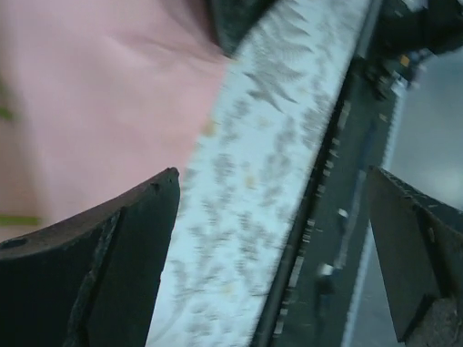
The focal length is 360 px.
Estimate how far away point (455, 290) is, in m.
0.076
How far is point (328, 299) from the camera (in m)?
0.406
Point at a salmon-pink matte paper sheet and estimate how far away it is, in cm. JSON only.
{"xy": [111, 69], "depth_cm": 25.9}
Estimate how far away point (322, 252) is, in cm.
40.9
